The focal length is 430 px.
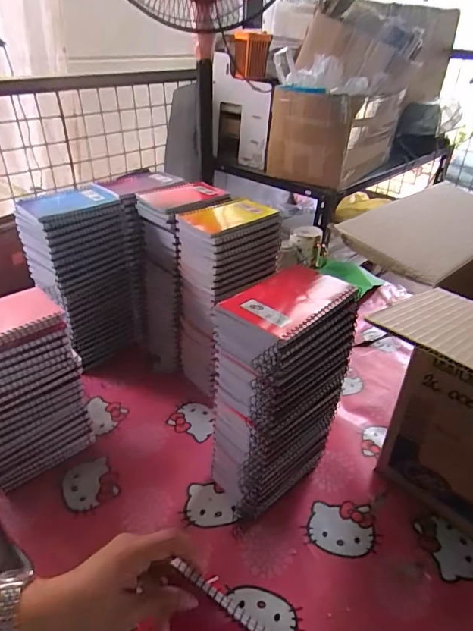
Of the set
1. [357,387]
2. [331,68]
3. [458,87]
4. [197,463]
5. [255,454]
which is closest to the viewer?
[255,454]

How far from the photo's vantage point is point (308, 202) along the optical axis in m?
1.783

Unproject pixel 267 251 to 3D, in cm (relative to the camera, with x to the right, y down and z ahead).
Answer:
(4.7, -9.6, 65.2)

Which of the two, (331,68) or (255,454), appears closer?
(255,454)

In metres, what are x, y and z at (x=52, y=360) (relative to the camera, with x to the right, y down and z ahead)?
(-0.217, 0.054, 0.498)

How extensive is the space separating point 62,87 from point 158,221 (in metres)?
0.633

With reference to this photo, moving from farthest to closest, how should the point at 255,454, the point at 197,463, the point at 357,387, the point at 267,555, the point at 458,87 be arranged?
the point at 458,87 → the point at 357,387 → the point at 197,463 → the point at 267,555 → the point at 255,454

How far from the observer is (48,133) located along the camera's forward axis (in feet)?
3.479

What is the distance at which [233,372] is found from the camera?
17.51 inches

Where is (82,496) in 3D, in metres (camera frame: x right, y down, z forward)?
(-0.201, 0.236, 0.542)

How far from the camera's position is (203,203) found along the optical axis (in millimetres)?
659

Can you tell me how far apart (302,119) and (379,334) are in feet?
1.868

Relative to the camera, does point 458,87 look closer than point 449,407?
No

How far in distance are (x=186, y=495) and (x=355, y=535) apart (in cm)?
21.9

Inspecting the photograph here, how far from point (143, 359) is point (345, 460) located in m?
0.399

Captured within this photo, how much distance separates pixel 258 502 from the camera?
493mm

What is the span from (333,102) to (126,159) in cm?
58.0

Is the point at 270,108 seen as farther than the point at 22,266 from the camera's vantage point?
Yes

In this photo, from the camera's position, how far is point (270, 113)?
112.8 cm

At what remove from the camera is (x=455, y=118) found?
144.8 centimetres

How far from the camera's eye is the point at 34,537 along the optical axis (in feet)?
1.656

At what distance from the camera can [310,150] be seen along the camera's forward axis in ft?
3.520

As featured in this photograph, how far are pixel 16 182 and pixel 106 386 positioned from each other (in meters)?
0.634
